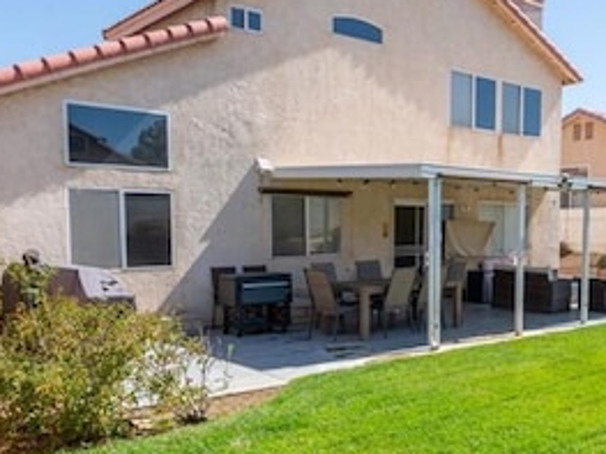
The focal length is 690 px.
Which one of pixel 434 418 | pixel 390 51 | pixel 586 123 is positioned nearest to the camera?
pixel 434 418

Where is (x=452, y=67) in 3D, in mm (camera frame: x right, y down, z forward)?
(3740, -3884, 16906)

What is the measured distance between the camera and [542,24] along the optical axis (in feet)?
66.6

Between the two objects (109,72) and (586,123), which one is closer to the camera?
(109,72)

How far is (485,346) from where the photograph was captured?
425 inches

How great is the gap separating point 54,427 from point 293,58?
9.58 metres

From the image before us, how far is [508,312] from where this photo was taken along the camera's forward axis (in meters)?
15.4

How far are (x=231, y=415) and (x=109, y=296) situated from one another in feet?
14.0

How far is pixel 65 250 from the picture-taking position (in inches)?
474

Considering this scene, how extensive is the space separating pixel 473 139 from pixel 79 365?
1303 cm

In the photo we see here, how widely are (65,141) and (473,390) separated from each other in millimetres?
7752

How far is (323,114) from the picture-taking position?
14.8 metres

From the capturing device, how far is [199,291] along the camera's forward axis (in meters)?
13.2

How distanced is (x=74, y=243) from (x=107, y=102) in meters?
2.37

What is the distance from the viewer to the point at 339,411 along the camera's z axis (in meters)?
7.24

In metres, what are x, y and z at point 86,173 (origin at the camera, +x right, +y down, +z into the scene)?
(-3.39, -0.82, 12.22)

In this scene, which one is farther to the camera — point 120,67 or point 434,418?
point 120,67

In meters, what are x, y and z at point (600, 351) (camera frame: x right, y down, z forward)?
(4.47, 1.86, 9.71)

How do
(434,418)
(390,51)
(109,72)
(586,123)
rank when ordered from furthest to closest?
(586,123)
(390,51)
(109,72)
(434,418)

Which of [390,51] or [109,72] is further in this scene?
[390,51]

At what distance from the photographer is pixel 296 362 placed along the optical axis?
10239 mm

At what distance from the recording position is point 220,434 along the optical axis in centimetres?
671

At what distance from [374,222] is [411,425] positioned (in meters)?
9.32
